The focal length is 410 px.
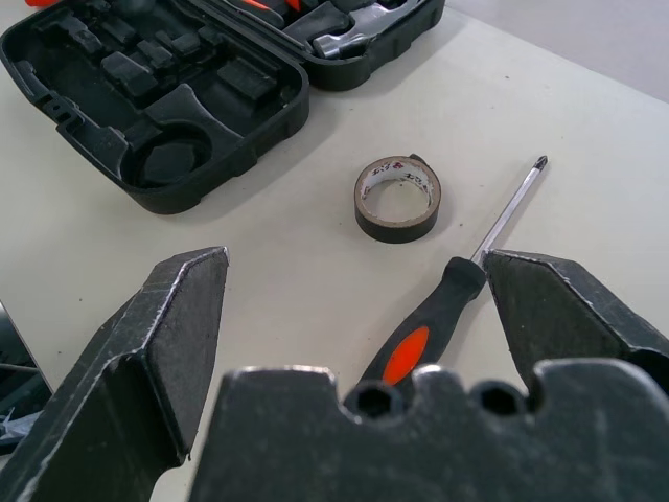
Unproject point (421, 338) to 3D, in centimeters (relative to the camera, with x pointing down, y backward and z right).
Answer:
(4.1, -19.4, 4.3)

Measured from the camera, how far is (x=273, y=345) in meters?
0.210

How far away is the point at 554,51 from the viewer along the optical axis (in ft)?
0.954

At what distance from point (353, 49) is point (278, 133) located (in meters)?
0.082

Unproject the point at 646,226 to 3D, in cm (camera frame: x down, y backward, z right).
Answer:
(-1.3, -21.8, 16.8)

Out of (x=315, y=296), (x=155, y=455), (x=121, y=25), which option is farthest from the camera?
(x=121, y=25)

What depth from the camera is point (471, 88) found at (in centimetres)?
28.3

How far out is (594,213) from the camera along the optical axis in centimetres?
22.4

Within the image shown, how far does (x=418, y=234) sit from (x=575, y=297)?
0.525 feet

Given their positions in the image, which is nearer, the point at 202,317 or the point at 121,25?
the point at 202,317

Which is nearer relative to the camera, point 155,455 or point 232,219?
point 155,455

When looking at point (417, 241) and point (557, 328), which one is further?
point (417, 241)

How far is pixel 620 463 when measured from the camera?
1.73 inches

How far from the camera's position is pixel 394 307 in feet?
0.691

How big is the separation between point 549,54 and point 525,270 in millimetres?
275

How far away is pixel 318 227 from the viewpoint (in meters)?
0.238

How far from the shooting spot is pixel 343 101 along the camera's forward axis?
28.8 cm

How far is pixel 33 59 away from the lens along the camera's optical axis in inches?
13.03

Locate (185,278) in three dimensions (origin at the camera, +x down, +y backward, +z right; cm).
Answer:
(0.5, -7.5, -2.6)

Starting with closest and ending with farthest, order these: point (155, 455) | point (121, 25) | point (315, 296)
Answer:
point (155, 455) → point (315, 296) → point (121, 25)

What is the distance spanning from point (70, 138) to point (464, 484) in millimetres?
301

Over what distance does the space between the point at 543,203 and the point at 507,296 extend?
0.539 ft
